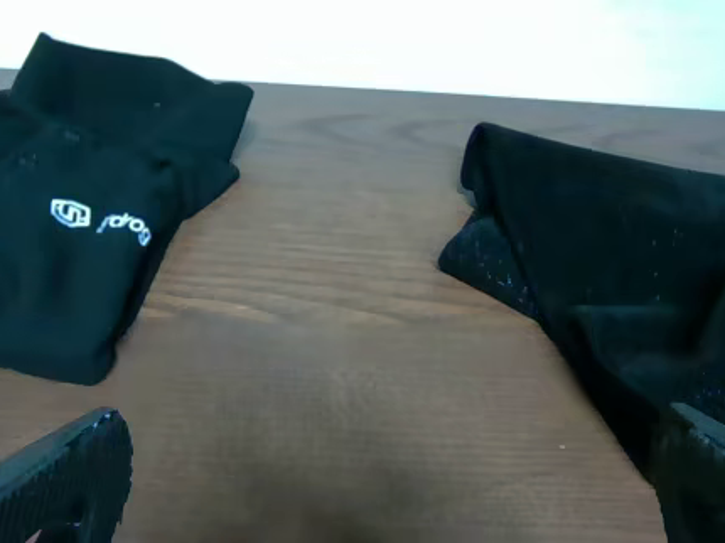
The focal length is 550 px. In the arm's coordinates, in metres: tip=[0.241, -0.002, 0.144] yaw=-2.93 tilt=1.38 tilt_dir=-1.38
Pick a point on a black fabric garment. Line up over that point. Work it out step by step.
Black fabric garment: pixel (17, 203)
Spot straight below the gripper: below the image
Gap right in the image ≈ -0.207 m
Gap up in the image ≈ 0.217 m
Image right, in the arm's axes = (cos(yaw), sin(yaw)) = (cos(-2.93), sin(-2.93)) = (-0.978, -0.210)
Image up, in the arm's axes = (-sin(yaw), cos(yaw)) = (0.210, -0.978)
Move = gap right × image right + gap up × image up = -0.207 × (-0.978, -0.210) + 0.217 × (0.210, -0.978) = (0.248, -0.169) m
New position = tip + move = (0.241, -0.002) + (0.248, -0.169) = (0.489, -0.171) m
Distance to move = √(0.248² + (-0.169)²) = 0.300 m
Lined up already (within 0.02 m)? 0.300 ≥ 0.02, so no
